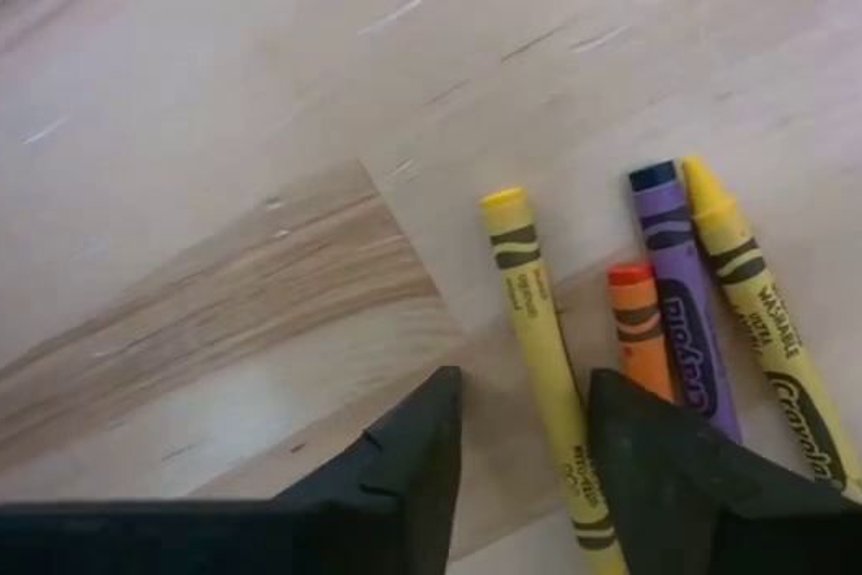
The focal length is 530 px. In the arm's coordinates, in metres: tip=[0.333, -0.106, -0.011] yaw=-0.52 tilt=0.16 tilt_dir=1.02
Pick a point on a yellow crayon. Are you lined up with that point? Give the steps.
Yellow crayon: at (539, 352)
Going straight down, the gripper lands at: (528, 391)
Gap right in the image ~ 0.001 m
Gap up in the image ~ 0.011 m
Image right, in the arm's axes = (cos(yaw), sin(yaw)) = (cos(-0.52), sin(-0.52)) = (0.868, -0.497)
Image up, in the arm's axes = (-sin(yaw), cos(yaw)) = (0.497, 0.868)
Move = gap right * image right + gap up * image up = 0.001 * (0.868, -0.497) + 0.011 * (0.497, 0.868) = (0.006, 0.009) m
Goal = tip + move = (0.333, -0.106) + (0.006, 0.009) = (0.339, -0.097) m
Length of the move = sqrt(0.006**2 + 0.009**2) = 0.011 m
Lined up (within 0.02 m)? 0.011 < 0.02, so yes
